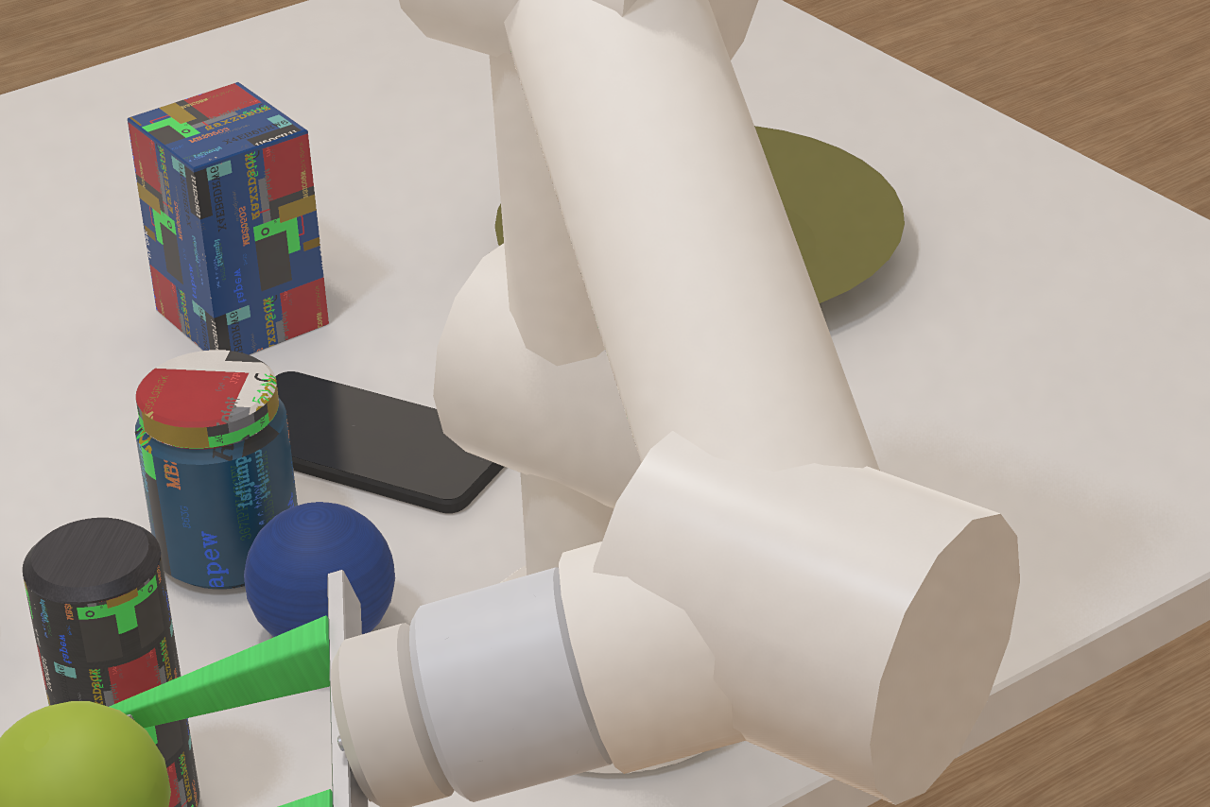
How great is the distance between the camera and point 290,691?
2.762ft

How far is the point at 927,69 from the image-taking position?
134.45 inches

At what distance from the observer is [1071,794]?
2.21 meters

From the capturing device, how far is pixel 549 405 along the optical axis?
38.47 inches

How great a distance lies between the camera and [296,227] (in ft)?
4.34

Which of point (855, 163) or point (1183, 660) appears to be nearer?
point (855, 163)

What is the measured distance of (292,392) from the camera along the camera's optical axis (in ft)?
4.25

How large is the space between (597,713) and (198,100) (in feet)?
2.14

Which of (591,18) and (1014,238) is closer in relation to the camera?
(591,18)

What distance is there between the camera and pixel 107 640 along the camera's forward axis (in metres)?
0.96

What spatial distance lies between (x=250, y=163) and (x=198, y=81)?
0.35m

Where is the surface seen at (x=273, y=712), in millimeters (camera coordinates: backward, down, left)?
(-1097, 134, 144)

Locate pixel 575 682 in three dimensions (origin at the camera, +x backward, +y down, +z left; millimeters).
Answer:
(-771, 85, 9)

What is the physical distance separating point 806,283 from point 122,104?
0.87 m

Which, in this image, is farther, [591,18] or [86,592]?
[86,592]

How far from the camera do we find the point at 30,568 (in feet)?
3.17

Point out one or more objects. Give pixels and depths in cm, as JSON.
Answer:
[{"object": "ball", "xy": [306, 560], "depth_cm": 109.0}, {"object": "box", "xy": [230, 219], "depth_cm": 129.5}]

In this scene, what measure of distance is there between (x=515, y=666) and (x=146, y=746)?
130 mm
